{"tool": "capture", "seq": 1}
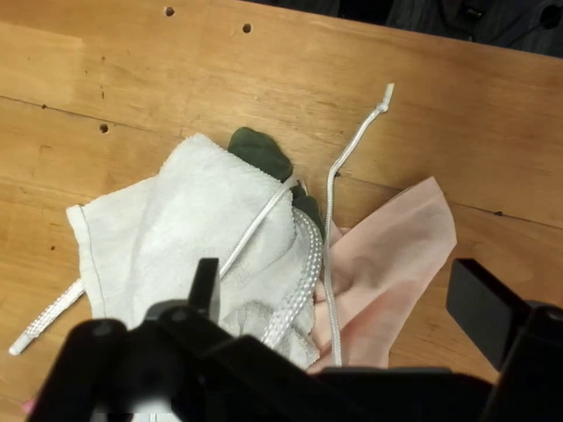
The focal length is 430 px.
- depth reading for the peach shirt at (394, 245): 37 cm.
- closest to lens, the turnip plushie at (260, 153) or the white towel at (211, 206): The white towel.
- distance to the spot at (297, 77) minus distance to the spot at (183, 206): 6 cm.
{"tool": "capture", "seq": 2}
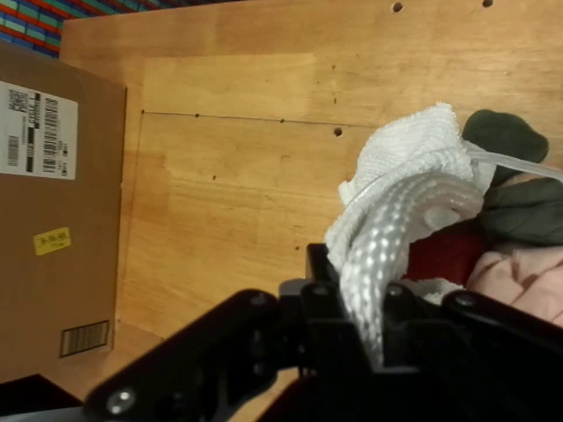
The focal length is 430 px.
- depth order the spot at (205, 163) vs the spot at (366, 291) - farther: The spot at (205, 163).
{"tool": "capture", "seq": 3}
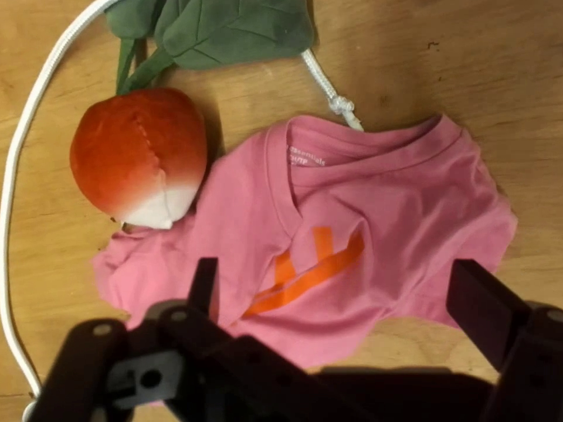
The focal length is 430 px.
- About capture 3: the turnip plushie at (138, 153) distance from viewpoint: 21 cm.
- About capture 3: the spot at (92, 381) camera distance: 9 cm.
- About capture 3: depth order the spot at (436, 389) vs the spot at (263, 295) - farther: The spot at (263, 295).
